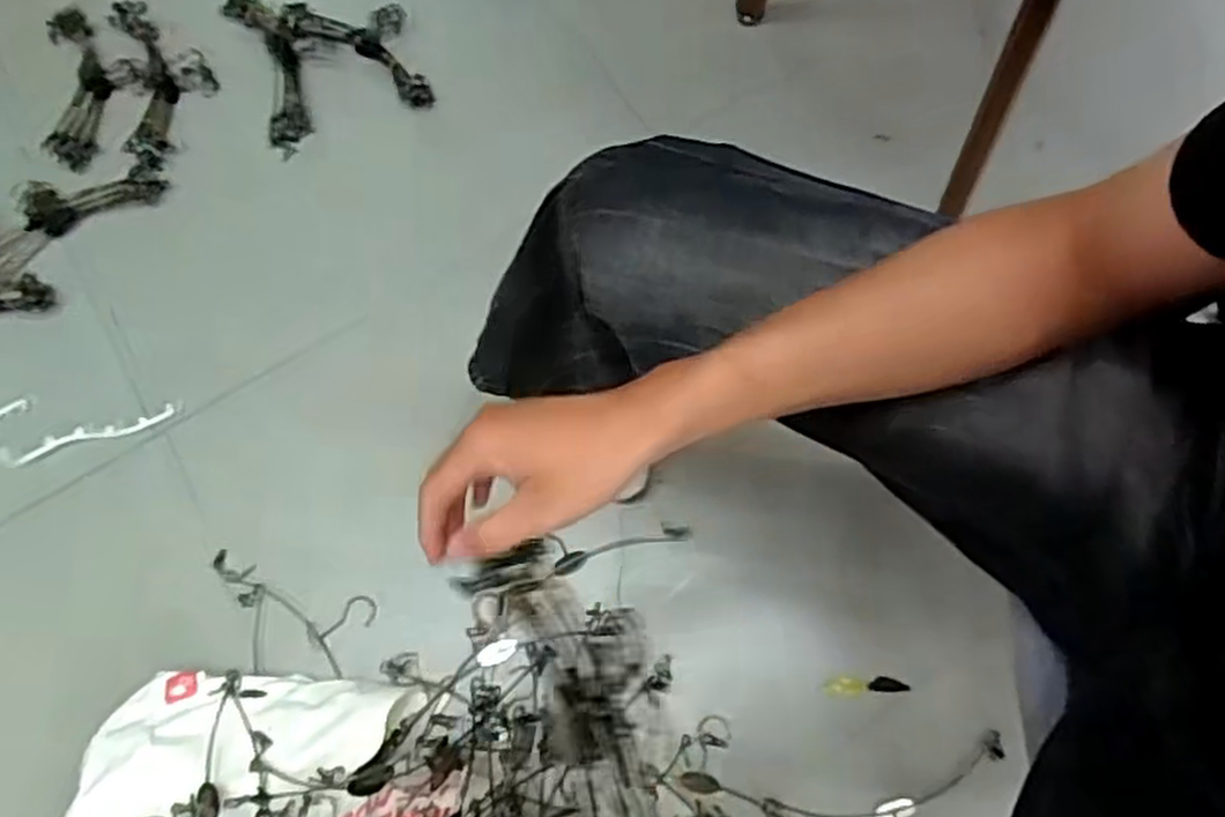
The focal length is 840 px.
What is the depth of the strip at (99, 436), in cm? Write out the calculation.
Edges: (0, 417), (175, 417)
Actual span ≈ 21.9 cm
Span in pixels = 175 − 0 = 175 px
Depth = focal length × actual span / span in pixels = 840 × 21.9 / 175 = 105.1 cm
